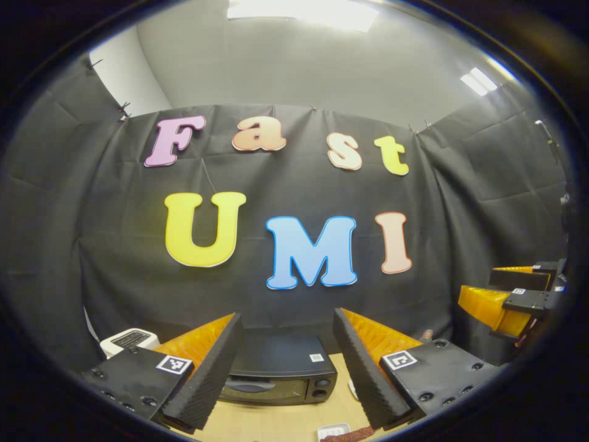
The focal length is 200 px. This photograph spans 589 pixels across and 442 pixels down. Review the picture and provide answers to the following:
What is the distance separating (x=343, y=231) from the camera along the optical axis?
788mm

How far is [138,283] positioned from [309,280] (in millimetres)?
713

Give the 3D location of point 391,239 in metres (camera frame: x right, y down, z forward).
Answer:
(0.440, 0.093, 0.806)

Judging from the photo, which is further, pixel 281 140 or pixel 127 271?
pixel 281 140

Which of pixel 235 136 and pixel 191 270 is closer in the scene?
pixel 191 270

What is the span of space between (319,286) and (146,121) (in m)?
1.335

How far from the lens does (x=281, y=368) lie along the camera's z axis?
1.122ft

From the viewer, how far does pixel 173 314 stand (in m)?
0.586

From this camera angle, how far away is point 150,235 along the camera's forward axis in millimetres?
644

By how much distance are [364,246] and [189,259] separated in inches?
27.86

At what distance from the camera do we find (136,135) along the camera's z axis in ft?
2.349

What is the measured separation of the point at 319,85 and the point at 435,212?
6.175 feet

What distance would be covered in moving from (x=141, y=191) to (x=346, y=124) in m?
1.107

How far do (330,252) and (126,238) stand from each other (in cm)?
87.5

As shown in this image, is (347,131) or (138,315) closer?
(138,315)

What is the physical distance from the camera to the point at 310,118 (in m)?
0.914

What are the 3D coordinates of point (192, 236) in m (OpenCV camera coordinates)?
(-0.396, 0.068, 0.692)

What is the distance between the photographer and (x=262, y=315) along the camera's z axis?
0.662 m

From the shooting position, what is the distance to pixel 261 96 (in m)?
1.841

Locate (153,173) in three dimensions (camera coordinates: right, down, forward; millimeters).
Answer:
(-640, -255, 706)

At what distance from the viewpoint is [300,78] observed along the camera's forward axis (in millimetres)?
1587
